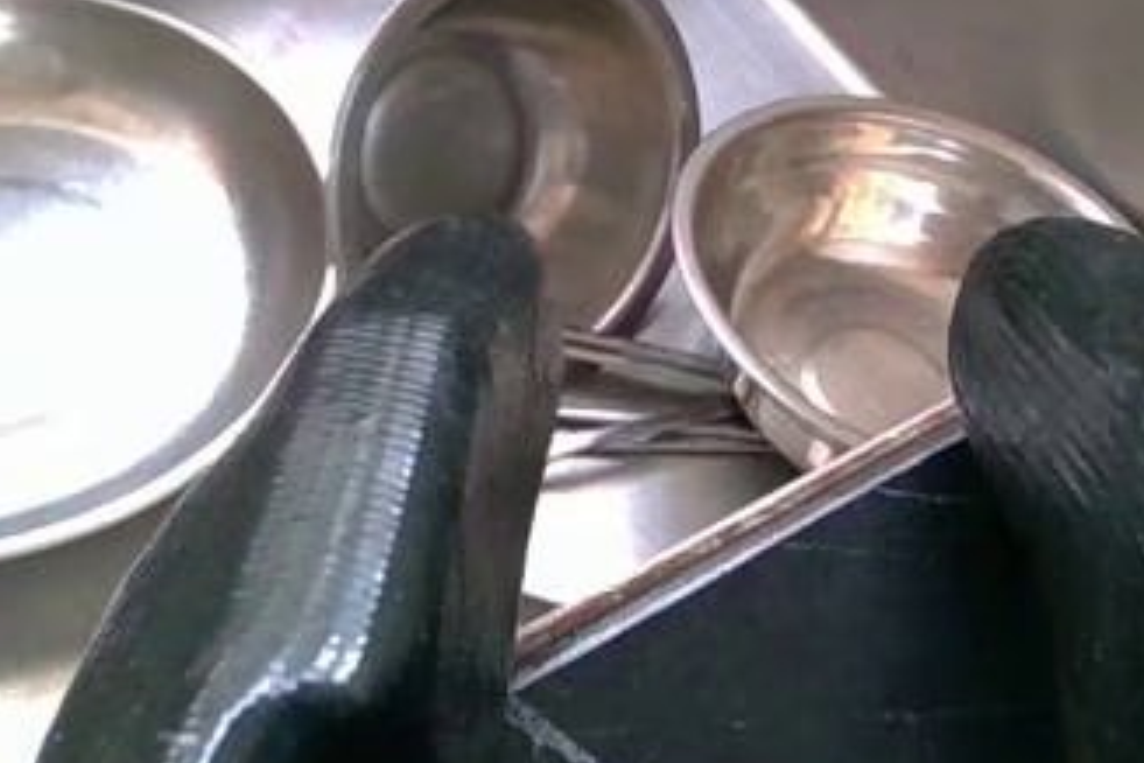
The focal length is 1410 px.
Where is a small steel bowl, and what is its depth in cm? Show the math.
Position in the image: (526, 82)
Edges: (351, 81), (681, 161)
Size in pixels = √((681 − 351)² + (161 − 81)²) = 340 px
True size ≈ 10.0 cm
Distance = focal length × true size / size in pixels = 1410 × 10.0 / 340 = 41.5 cm
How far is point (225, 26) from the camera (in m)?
0.454
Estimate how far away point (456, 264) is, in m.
0.082
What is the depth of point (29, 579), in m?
0.331
